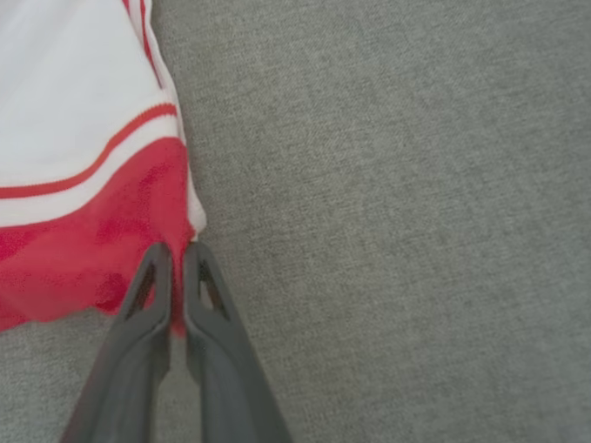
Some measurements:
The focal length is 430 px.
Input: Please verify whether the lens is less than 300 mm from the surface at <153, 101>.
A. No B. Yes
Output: B
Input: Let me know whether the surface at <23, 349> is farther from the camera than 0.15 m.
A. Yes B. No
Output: B
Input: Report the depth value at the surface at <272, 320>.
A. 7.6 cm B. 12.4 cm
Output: B
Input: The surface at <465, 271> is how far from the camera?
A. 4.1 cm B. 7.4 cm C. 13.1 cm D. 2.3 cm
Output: C
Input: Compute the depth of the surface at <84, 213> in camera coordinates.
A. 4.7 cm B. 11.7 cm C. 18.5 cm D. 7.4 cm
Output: B
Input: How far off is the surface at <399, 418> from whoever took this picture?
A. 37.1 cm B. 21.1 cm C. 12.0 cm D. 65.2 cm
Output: C
